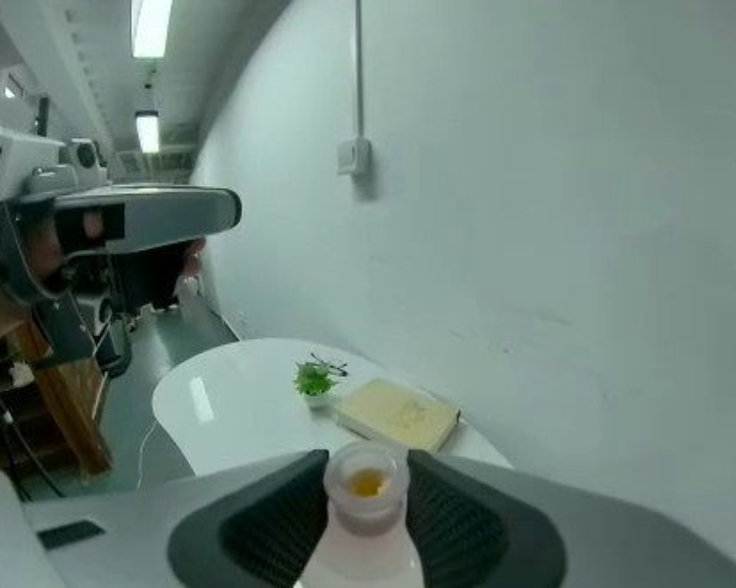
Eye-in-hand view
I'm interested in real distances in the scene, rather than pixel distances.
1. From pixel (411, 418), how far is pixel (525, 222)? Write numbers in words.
Thirty-nine centimetres
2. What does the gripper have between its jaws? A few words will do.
A small translucent bottle or vial
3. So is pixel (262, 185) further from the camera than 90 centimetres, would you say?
Yes
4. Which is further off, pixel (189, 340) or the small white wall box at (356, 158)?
Pixel (189, 340)
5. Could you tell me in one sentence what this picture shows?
A robot gripper holds a small open bottle near a glossy white table with a potted plant, a pair of glasses and a cream-colored book, beside a plain pale wall in a long room with ceiling lights.
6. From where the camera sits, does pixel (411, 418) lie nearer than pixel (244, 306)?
Yes
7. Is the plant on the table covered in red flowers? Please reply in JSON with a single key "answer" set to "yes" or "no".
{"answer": "no"}
